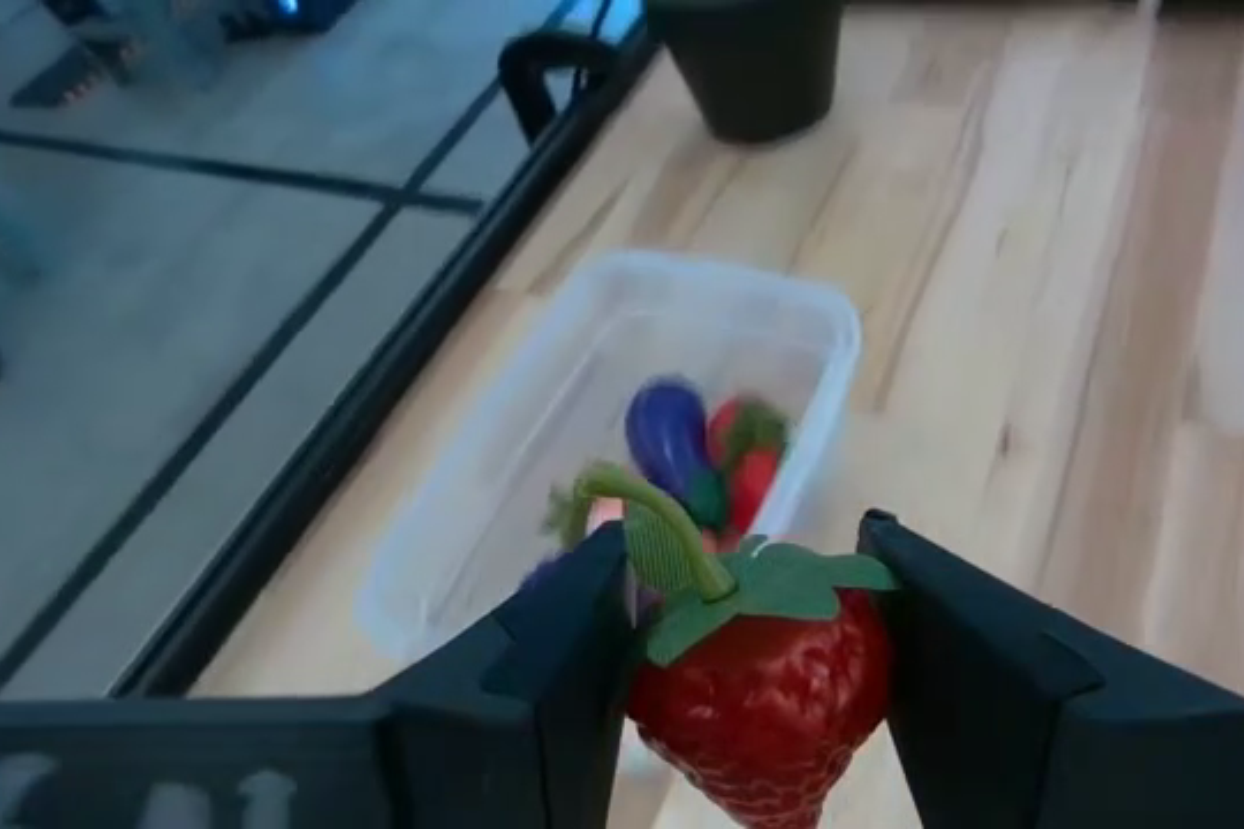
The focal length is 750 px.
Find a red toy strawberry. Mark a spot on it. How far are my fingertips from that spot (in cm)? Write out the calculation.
Where the fingertips would meet: pixel (742, 553), depth ≈ 11.0 cm
Red toy strawberry: pixel (761, 689), depth ≈ 8.1 cm
Forward = object depth − fingertip depth = 8.1 − 11.0 = -2.9 cm
Right of the fingertips ≈ 0.0 cm
Down from the fingertips ≈ 1.0 cm
Distance = √(forward² + right² + down²) = √((-2.9)² + 0.0² + 1.0²) = 3.1 cm
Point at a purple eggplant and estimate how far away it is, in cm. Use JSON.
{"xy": [669, 413], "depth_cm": 31.4}
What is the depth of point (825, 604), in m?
0.087
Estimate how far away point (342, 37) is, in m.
2.901
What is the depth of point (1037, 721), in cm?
6.0
